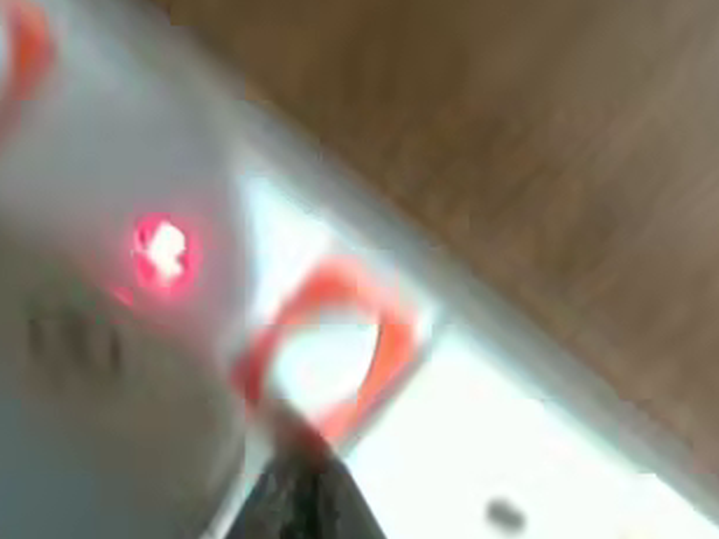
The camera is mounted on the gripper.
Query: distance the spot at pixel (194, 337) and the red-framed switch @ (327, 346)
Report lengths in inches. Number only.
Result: 0.6
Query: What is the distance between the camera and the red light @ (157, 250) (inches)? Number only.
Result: 3.5
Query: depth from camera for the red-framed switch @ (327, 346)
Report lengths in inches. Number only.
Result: 3.7
